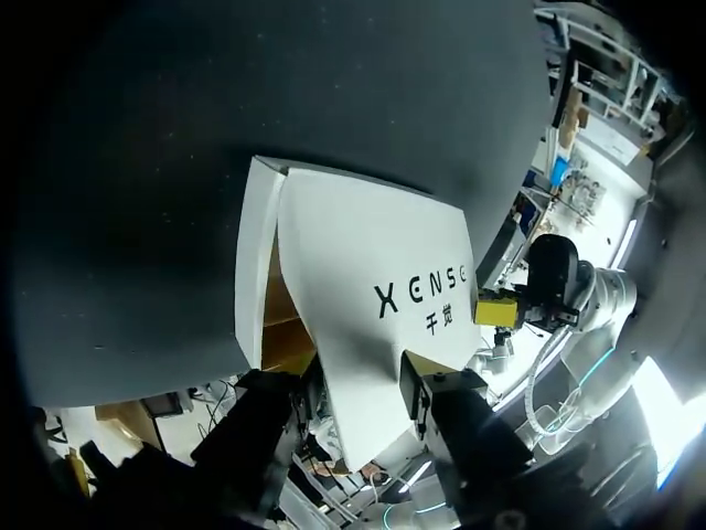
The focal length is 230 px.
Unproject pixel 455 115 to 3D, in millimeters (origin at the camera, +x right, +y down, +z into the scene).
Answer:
(92, -157, 180)

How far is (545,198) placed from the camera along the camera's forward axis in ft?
9.416

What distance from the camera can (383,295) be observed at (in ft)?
0.429

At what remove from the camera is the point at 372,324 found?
12.3 cm

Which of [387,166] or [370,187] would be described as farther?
[387,166]

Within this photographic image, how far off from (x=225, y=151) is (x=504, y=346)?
1.547m

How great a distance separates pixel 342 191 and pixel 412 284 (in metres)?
0.077

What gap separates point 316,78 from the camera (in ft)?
0.300

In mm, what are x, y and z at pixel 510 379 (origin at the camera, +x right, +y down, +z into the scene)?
(2886, 2085, 3555)

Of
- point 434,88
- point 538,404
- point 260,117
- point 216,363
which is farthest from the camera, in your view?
point 538,404

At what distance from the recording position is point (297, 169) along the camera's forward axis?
0.303 feet

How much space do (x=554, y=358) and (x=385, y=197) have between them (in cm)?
475.4

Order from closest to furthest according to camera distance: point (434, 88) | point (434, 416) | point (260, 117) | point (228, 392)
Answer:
point (434, 416), point (260, 117), point (434, 88), point (228, 392)

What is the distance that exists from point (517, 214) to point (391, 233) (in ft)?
12.671

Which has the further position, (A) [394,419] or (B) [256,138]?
(A) [394,419]

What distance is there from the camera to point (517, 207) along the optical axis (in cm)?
308.2

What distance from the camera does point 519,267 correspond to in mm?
3528

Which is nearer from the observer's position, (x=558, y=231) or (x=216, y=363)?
(x=216, y=363)

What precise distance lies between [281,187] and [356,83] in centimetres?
8.7

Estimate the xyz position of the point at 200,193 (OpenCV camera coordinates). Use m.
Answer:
(-0.082, -0.040, 0.091)

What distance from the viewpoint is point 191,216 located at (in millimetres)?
94

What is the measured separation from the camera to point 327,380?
10.1 cm

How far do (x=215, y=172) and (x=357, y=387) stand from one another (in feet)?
0.437
